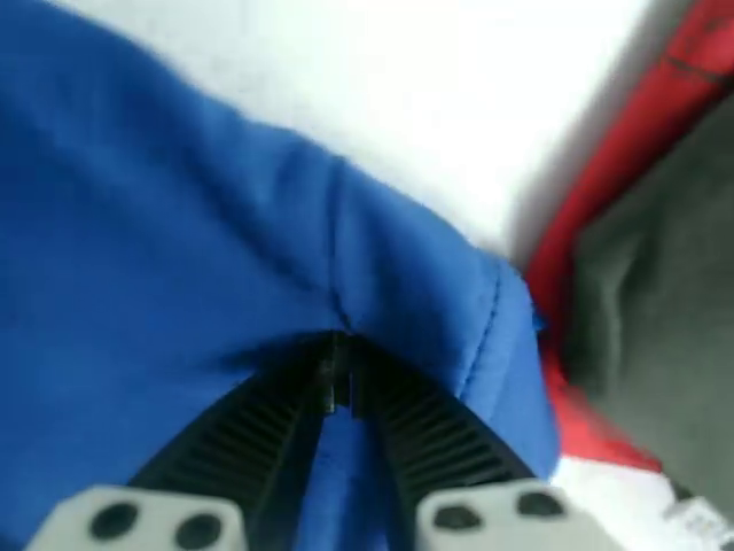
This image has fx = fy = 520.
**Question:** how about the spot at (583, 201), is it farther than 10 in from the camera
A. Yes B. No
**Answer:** B

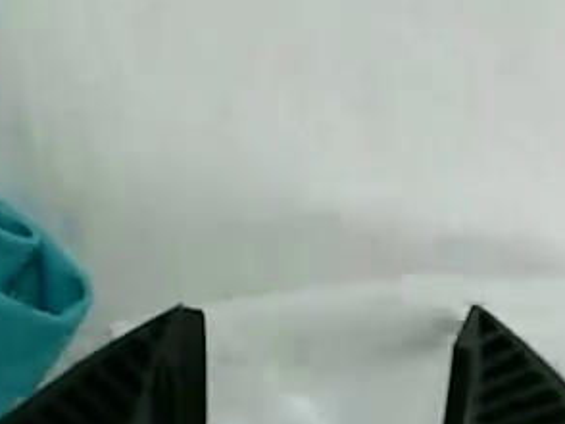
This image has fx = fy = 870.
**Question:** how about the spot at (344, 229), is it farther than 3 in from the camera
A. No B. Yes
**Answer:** B

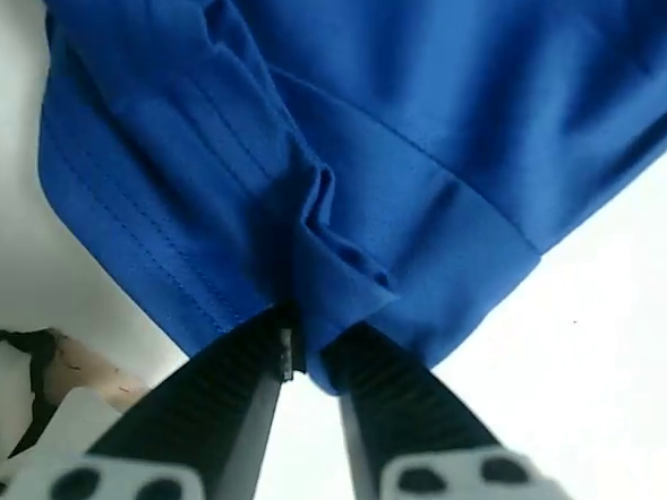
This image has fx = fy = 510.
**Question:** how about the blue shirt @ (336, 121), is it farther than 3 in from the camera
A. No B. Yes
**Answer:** B

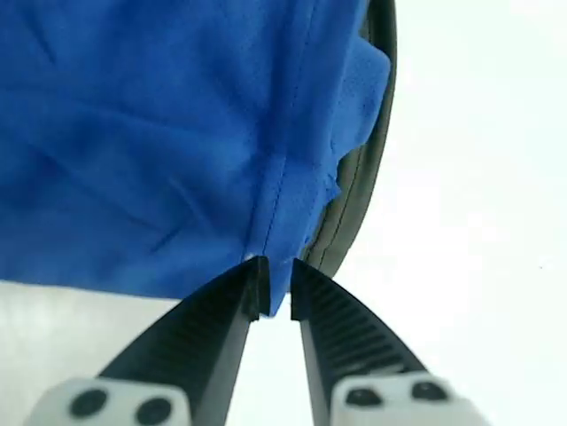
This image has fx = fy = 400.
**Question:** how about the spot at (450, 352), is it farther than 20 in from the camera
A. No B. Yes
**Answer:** A

